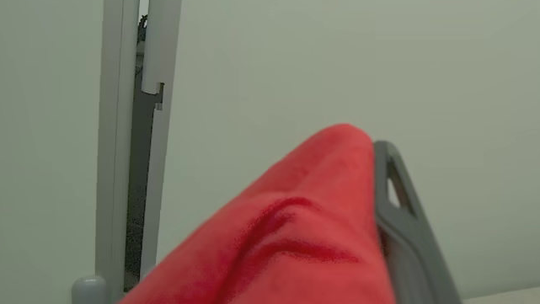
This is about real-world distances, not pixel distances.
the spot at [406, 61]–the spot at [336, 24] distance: 13cm.
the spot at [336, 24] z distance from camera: 55cm.
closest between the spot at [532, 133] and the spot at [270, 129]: The spot at [270, 129].
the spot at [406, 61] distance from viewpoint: 59cm.
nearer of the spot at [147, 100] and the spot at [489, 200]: The spot at [147, 100].
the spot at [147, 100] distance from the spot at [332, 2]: 26cm.
